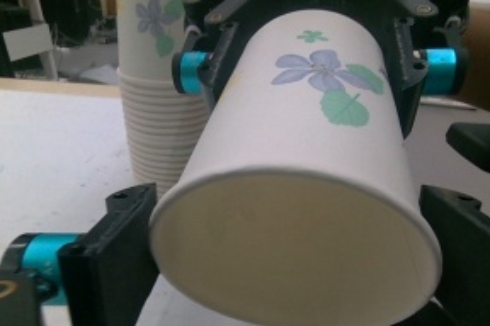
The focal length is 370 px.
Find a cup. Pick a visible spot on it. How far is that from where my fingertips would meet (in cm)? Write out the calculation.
Where the fingertips would meet: pixel (285, 228), depth ~ 11.4 cm
Cup: pixel (295, 241), depth ~ 8.0 cm
Ahead = object depth - fingertip depth = 8.0 - 11.4 = -3.4 cm
Right of the fingertips ~ -0.1 cm
Down from the fingertips ~ 0.1 cm
Distance = sqrt(ahead**2 + right**2 + down**2) = sqrt((-3.4)**2 + (-0.1)**2 + 0.1**2) = 3.4 cm
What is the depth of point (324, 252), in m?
0.080
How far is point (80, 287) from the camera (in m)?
0.072
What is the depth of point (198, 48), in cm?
15.0
